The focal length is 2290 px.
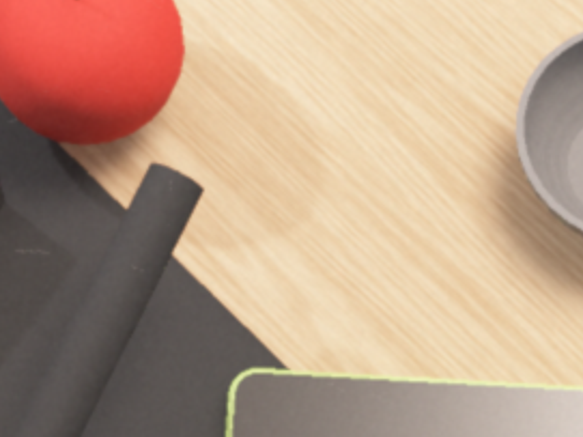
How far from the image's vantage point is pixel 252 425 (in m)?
0.837

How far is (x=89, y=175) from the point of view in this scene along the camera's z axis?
2.923ft

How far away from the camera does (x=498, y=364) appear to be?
856mm

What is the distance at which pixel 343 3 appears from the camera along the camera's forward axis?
0.923 metres

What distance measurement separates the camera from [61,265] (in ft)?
2.868

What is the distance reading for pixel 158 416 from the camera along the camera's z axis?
84.8 cm

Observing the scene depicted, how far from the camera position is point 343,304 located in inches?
34.11
